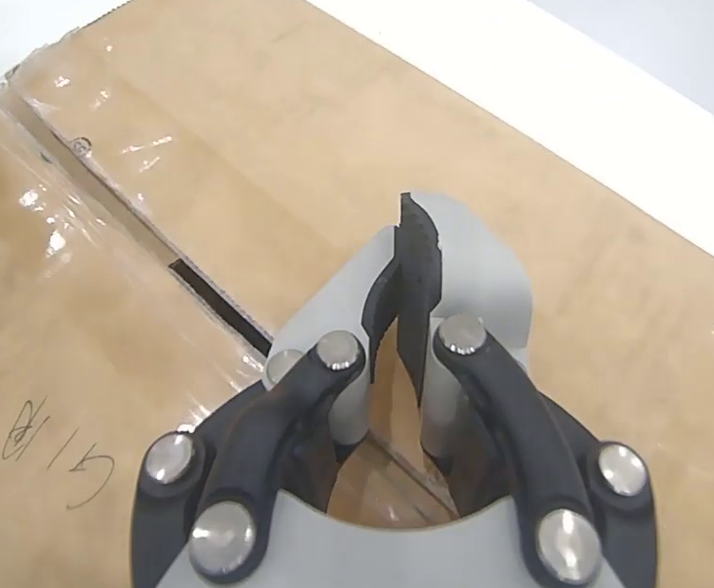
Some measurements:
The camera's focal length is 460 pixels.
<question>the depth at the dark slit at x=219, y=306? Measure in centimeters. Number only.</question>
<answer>15.2</answer>
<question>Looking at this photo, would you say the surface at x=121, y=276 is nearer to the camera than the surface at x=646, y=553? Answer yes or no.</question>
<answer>No.</answer>
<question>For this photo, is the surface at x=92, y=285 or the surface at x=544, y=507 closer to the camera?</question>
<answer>surface at x=544, y=507</answer>
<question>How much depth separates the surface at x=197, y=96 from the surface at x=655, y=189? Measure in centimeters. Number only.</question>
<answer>15.2</answer>
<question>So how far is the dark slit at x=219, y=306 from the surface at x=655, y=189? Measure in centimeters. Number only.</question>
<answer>34.4</answer>
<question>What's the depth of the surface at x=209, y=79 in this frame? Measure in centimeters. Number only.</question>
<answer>18.3</answer>
